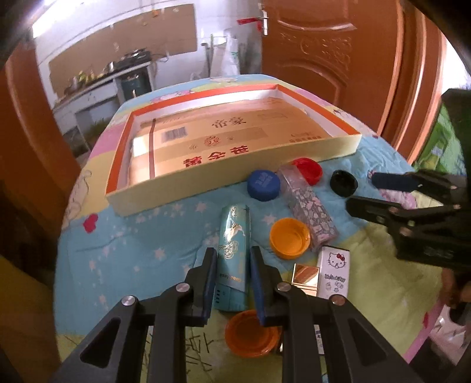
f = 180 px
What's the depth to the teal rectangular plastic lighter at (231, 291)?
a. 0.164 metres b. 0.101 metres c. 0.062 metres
b. 0.101 metres
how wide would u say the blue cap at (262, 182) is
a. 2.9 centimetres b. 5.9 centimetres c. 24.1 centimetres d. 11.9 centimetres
a. 2.9 centimetres
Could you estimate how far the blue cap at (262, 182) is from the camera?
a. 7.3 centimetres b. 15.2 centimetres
b. 15.2 centimetres
